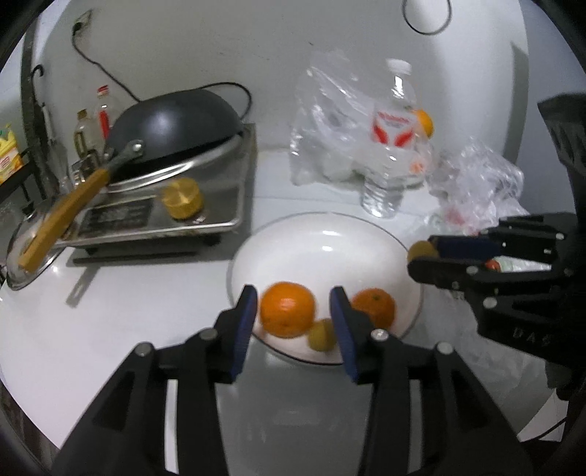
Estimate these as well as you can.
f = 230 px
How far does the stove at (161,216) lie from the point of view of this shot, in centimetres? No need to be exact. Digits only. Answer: 21
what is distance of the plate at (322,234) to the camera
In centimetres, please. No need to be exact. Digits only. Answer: 26
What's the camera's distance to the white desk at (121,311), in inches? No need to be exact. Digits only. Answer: 7
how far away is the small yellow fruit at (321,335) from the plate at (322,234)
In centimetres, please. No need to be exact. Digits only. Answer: 13
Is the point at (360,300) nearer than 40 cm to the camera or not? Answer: yes
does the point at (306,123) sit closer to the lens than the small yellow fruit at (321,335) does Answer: no
